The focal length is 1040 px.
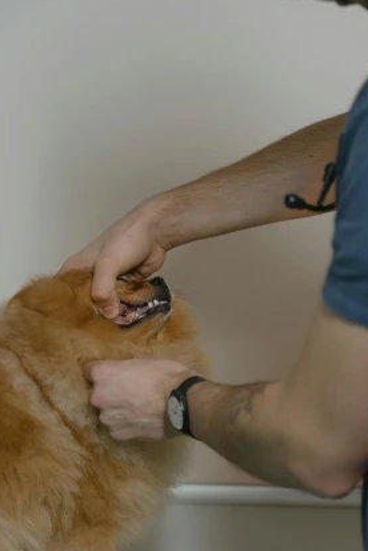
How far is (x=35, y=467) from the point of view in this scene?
53.5 inches

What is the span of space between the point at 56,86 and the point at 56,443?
0.76 meters

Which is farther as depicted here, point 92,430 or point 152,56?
point 152,56

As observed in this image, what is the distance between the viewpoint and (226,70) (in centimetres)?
186

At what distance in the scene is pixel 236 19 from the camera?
1.85 m

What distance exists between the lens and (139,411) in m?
1.13

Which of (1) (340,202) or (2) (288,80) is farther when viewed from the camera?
(2) (288,80)

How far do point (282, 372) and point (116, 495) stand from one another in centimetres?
63

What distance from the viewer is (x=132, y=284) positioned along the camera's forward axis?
1437 mm

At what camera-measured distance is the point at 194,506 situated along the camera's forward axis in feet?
6.34

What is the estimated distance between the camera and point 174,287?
1934 mm

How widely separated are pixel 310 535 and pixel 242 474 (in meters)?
0.23

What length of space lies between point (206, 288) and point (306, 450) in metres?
1.10

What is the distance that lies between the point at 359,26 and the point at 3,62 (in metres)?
0.65

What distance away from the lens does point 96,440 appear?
4.61ft

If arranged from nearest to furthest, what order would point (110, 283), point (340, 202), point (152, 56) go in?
point (340, 202) < point (110, 283) < point (152, 56)

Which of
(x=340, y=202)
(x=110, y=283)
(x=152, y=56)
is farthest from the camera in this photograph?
(x=152, y=56)

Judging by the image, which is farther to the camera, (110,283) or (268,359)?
(268,359)

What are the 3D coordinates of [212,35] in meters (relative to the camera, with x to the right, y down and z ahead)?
(0.05, -0.43, 1.85)

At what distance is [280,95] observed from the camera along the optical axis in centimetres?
187

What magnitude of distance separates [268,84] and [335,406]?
3.77ft

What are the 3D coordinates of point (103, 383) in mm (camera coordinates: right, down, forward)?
(-90, 120, 1172)

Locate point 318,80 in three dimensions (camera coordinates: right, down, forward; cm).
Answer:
(25, -36, 187)
